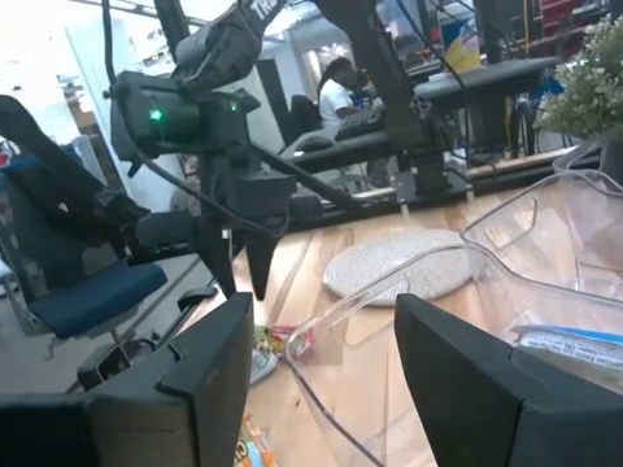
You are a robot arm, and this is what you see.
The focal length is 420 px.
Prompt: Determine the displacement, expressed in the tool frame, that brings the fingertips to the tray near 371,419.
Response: 5.6 cm to the right / 19.3 cm down / 16.1 cm forward

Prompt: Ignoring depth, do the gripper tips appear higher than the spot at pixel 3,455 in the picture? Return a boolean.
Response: true

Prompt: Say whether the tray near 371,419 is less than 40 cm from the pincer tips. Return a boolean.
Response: true

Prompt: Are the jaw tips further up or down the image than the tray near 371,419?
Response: up

